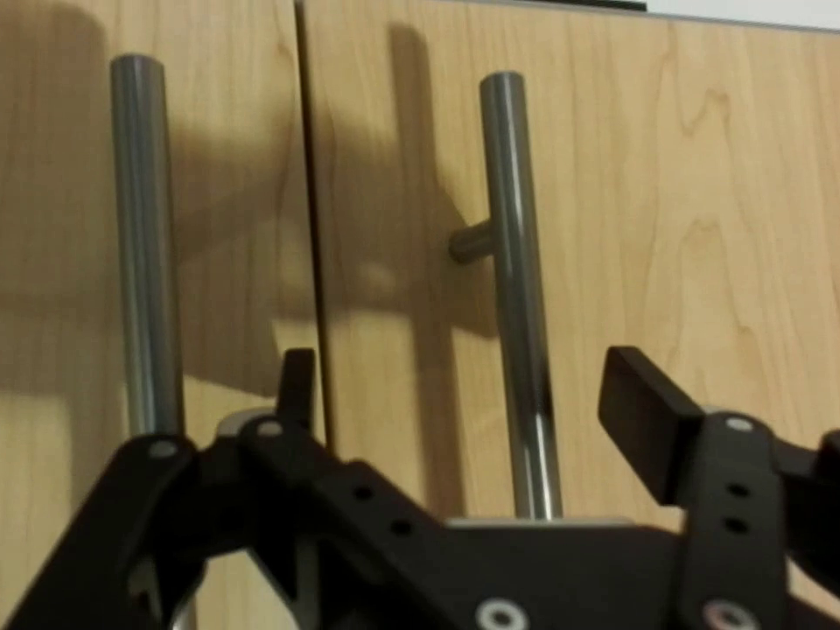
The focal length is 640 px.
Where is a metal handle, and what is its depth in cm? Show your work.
Location: (153, 364)
Edge pixels: (119, 246), (173, 243)
Apparent size = √((173 - 119)² + (246 - 243)²) = 54 px
True size ≈ 1.1 cm
Distance from the camera = focal length × true size / apparent size = 640 × 1.1 / 54 = 13.0 cm
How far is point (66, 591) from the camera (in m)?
0.081
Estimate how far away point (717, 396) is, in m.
0.215
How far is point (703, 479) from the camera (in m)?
0.097
